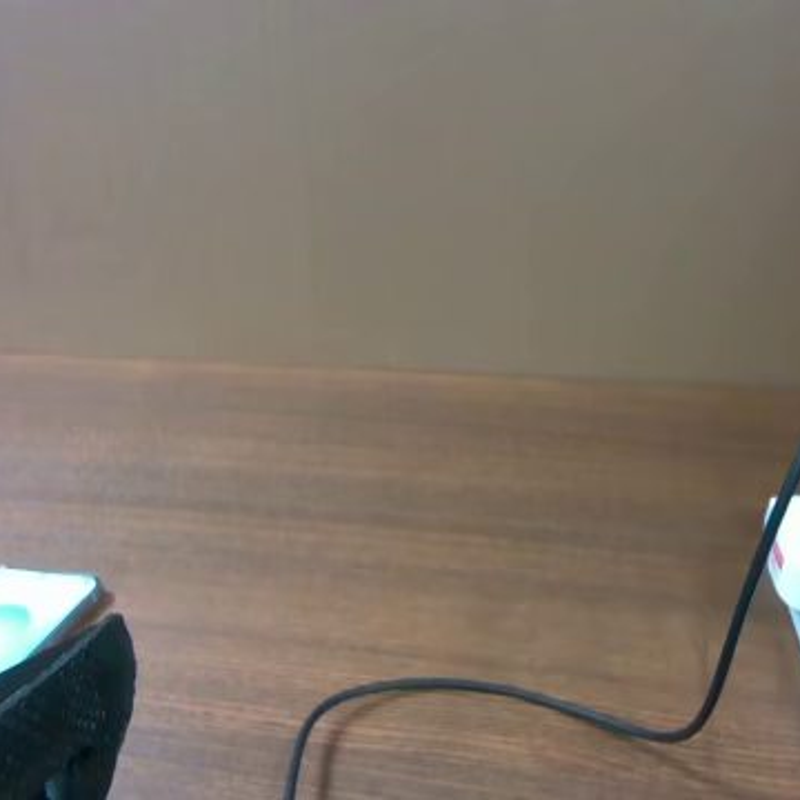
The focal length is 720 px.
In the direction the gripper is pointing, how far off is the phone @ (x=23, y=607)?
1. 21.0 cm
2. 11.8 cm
1.
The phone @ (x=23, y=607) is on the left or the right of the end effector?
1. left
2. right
1.
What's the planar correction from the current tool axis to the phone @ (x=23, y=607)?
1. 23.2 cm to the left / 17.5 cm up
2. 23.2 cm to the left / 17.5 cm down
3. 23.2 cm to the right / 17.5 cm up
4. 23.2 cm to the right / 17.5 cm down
2.
